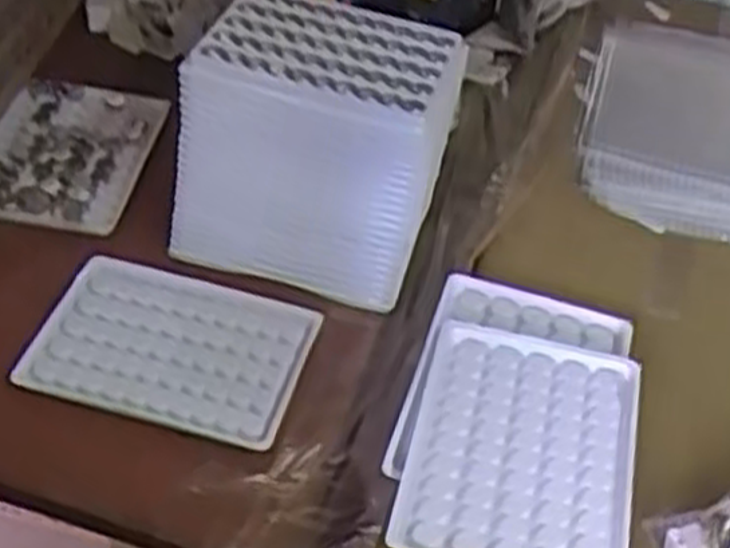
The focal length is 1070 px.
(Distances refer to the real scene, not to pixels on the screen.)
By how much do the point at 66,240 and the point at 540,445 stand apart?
0.290 metres

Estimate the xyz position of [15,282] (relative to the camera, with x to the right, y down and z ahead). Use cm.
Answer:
(-18.4, 0.4, 56.9)

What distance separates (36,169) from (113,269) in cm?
9.8

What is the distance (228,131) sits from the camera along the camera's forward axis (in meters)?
0.544

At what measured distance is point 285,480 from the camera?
0.492m

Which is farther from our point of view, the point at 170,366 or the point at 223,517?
the point at 170,366

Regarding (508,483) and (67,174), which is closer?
(508,483)

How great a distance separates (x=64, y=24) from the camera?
2.409 ft

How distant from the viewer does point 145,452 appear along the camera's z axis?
1.624 ft

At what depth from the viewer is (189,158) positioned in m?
0.560

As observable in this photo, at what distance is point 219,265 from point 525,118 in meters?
0.212

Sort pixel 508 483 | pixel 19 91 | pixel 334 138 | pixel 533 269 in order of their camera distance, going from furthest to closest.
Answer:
pixel 19 91 → pixel 533 269 → pixel 334 138 → pixel 508 483

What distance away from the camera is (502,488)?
1.418 ft

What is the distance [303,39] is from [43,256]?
0.600ft

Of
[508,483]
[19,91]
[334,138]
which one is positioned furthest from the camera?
[19,91]

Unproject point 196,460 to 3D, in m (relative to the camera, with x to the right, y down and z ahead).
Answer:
(-0.078, 0.086, 0.495)

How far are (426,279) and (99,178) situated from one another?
0.649ft

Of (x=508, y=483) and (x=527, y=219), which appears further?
(x=527, y=219)

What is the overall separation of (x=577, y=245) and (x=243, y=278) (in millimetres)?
184

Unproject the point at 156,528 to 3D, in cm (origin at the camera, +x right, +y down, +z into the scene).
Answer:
(-9.2, 11.2, 47.0)

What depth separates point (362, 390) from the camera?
0.533 m

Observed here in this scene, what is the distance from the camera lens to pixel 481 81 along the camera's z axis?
72.6 centimetres

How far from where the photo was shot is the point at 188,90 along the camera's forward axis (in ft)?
1.782
